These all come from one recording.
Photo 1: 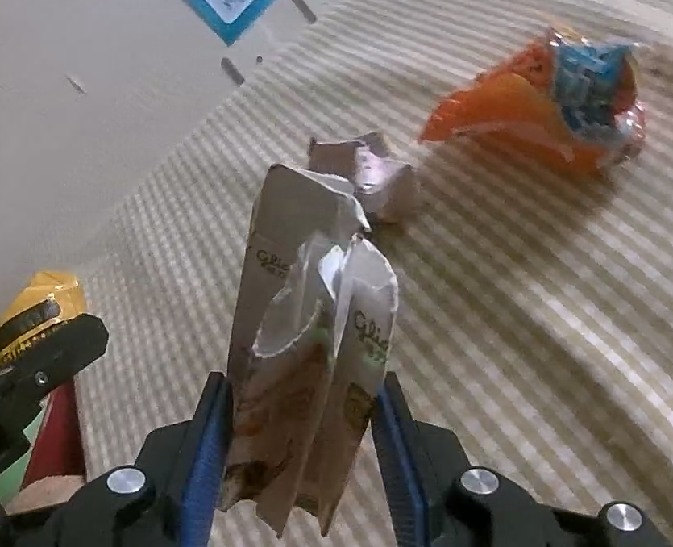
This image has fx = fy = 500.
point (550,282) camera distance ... 207 mm
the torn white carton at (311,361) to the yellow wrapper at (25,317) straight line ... 136 mm
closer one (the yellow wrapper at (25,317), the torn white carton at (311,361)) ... The torn white carton
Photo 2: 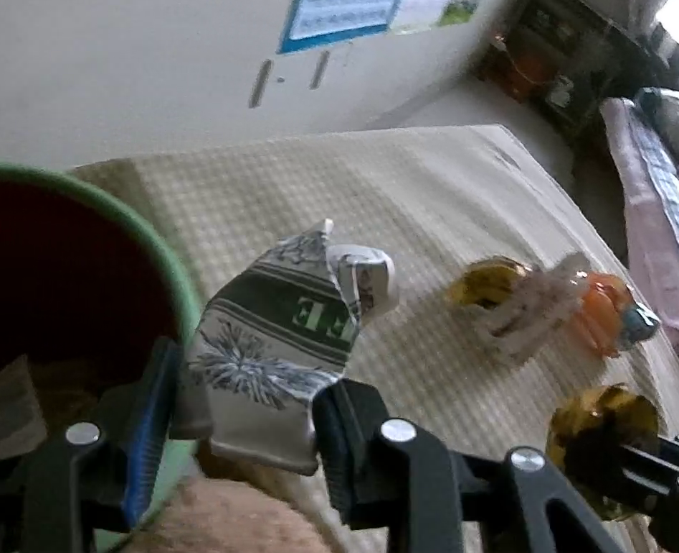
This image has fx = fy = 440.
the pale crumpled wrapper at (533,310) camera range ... 308 mm
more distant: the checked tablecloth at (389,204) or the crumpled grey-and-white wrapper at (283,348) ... The checked tablecloth
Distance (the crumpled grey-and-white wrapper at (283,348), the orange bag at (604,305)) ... 391 mm
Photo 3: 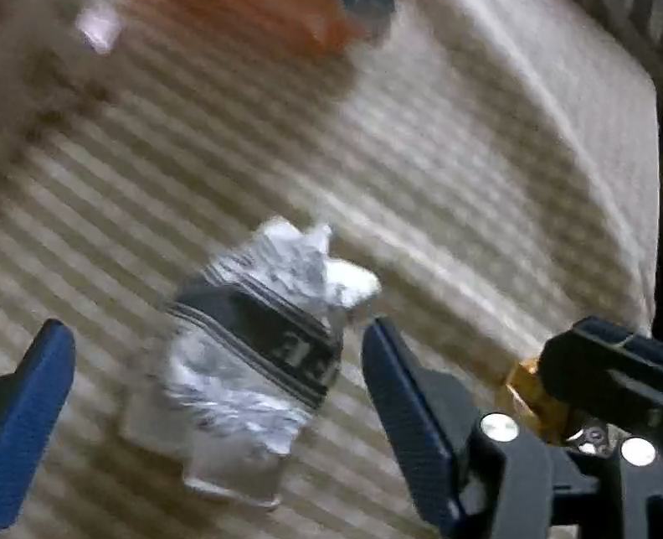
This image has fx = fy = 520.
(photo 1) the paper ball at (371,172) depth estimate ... 244 mm
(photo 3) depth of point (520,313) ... 198 mm
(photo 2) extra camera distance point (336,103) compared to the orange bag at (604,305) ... 552 mm
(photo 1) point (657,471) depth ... 145 mm
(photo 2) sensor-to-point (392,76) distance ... 1118 mm
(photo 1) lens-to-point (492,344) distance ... 207 mm
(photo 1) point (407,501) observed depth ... 80 mm
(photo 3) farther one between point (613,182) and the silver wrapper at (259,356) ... Point (613,182)
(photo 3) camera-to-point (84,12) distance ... 122 mm
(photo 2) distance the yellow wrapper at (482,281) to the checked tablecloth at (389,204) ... 110 mm
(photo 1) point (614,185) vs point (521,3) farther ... Point (521,3)
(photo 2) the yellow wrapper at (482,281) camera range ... 328 mm
